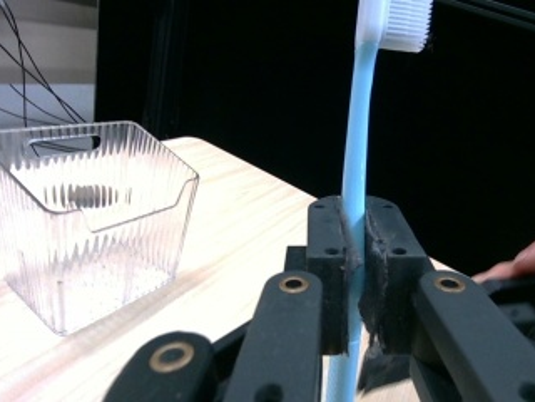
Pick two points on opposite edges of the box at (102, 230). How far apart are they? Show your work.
Actual size ≈ 14.2 cm
Edges: (78, 124), (120, 307)
Apparent size = √((120 − 78)² + (307 − 124)²) = 188 px
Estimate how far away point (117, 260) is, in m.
0.250
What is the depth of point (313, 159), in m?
0.984
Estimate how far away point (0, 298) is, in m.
0.260
